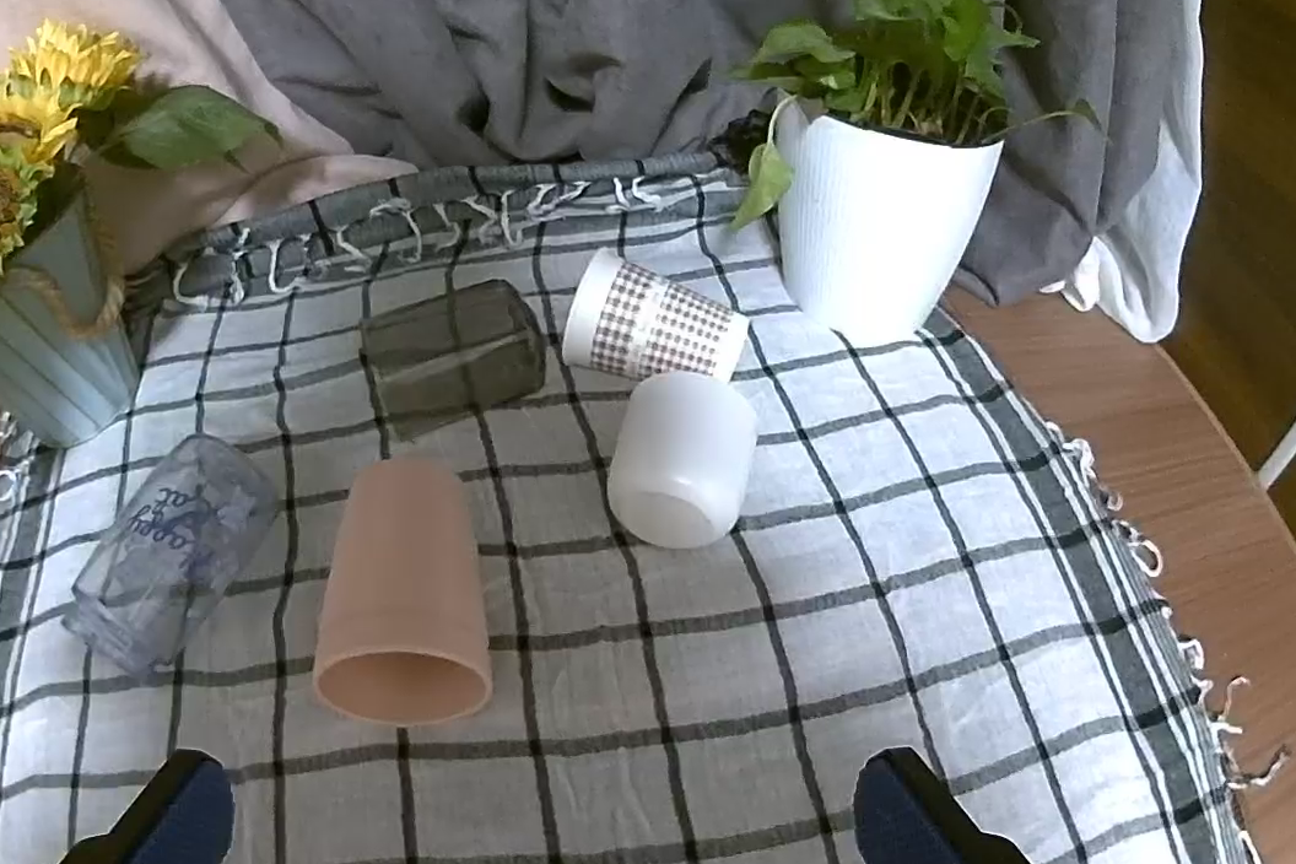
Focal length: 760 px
Operator: If tape were laid horizontally from the left edge of the picture, which would it reach using less tape, the patterned paper cup at column 636, row 323 or the white planter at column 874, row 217?
Robot: The patterned paper cup
Operator: A cursor meant for the white cup at column 676, row 484 was placed on the pink cup at column 404, row 633 by mistake. Which direction, as seen in this photo, corrects it: right or left?
Robot: Right
Operator: If you had to point to where the white planter is, would you point left or right of centre?
Robot: Right
Operator: Is the pink cup at column 404, row 633 the wrong answer to 'which is more to the right in this image, the pink cup at column 404, row 633 or the patterned paper cup at column 636, row 323?'
Robot: Yes
Operator: If you crop this photo from the top edge downward, is the white planter the last of the two to be cut away, compared with the white cup at column 676, row 484?
Robot: No
